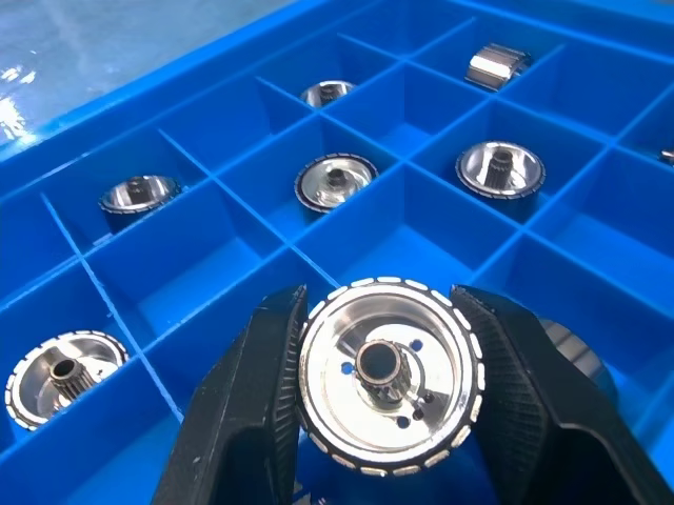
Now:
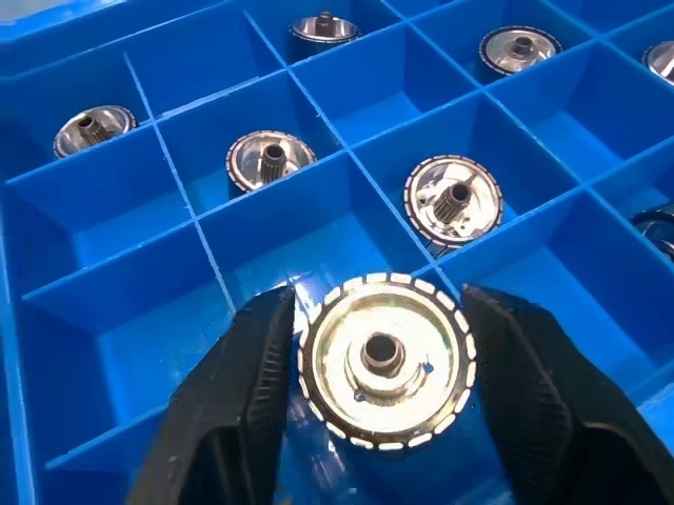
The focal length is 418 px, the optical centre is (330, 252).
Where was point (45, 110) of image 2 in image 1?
out of view
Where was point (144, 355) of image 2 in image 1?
out of view
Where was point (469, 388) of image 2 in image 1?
on the gripper
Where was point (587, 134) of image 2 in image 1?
[430, 244]
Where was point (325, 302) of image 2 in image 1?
moved
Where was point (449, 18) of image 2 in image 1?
[262, 160]
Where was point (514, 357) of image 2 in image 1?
on the gripper
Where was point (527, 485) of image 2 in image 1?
on the gripper
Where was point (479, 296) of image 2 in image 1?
on the gripper
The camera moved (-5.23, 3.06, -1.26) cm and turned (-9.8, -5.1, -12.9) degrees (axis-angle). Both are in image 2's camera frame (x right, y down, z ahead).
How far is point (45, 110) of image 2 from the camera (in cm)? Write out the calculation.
Same point in image 1: out of view, so can't triangulate
Depth by eye ≈ 17.3 cm
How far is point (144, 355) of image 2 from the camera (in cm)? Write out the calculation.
Same point in image 1: out of view, so can't triangulate
Depth by eye ≈ 14.3 cm
